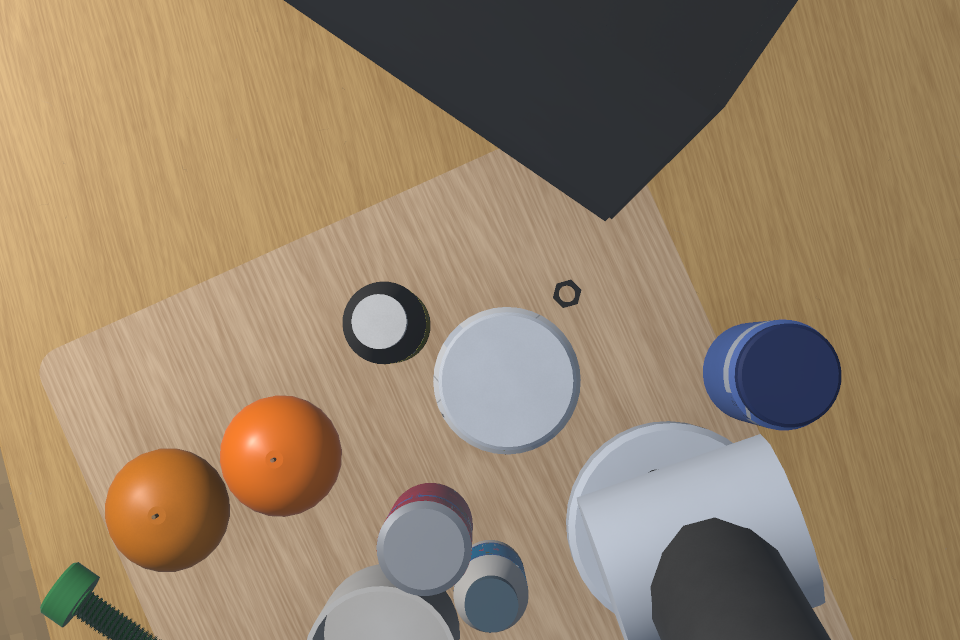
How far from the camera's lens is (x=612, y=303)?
3.503 feet

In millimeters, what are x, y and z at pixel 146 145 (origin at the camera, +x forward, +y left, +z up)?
(1071, 213, 111)

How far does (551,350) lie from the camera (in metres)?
0.966

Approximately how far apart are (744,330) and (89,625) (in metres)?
0.441

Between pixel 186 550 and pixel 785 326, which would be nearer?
pixel 785 326

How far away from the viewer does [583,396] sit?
42.00 inches

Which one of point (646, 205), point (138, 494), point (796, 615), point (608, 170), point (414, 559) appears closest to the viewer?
point (796, 615)

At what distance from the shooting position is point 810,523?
1067mm

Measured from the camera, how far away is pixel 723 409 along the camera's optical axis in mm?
1038

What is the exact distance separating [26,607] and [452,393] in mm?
973

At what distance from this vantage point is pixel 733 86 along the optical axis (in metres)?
0.574

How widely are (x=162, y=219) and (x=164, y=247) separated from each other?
0.059 feet

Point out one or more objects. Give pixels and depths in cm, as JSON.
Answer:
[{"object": "jar", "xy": [772, 374], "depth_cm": 93.1}, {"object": "nut", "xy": [573, 286], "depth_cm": 105.9}]

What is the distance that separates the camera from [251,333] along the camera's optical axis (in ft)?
3.503

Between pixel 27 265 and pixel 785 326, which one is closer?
pixel 785 326

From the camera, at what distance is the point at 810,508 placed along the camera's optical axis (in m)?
1.067

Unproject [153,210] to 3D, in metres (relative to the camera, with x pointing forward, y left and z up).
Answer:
(1.070, 0.208, 0.070)

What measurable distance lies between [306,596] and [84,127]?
1.084ft
